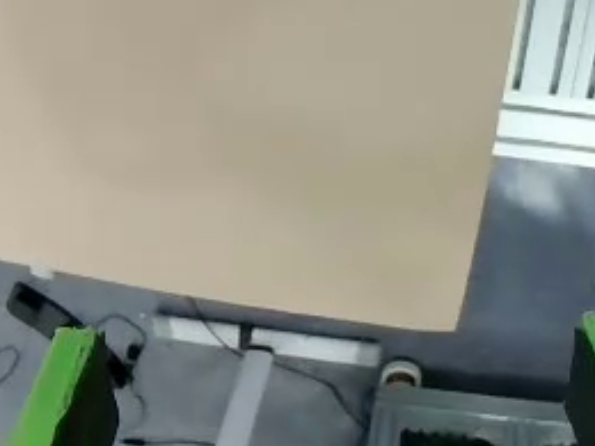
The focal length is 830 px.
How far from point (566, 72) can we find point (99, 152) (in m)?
0.355

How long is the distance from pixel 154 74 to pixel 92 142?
2.94 inches

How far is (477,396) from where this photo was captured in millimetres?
1718

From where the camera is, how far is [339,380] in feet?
6.340

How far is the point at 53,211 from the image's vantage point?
59.8 centimetres

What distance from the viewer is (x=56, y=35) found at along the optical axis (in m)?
0.516

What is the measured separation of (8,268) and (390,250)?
1.540m

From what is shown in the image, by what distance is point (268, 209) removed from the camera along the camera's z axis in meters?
0.561

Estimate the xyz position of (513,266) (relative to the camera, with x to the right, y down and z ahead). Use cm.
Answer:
(43.8, 9.4, 165.6)

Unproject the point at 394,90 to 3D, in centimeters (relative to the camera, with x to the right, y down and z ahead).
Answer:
(5.9, -8.0, 49.5)

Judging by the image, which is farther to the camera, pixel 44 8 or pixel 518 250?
pixel 518 250

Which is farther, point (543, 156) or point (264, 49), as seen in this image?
point (543, 156)

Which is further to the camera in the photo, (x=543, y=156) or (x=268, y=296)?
(x=543, y=156)

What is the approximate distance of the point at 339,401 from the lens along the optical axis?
1971 millimetres

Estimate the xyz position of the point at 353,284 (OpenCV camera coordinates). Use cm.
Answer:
(3.9, 4.4, 58.5)

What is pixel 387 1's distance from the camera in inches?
18.28

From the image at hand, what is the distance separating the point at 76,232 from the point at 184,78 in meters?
0.161

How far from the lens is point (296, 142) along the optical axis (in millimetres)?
528

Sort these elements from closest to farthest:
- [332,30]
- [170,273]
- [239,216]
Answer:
[332,30] → [239,216] → [170,273]

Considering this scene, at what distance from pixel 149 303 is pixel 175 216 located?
4.420ft

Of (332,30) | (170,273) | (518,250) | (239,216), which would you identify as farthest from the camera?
(518,250)

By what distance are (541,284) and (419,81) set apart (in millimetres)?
1278

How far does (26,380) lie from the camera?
7.015ft
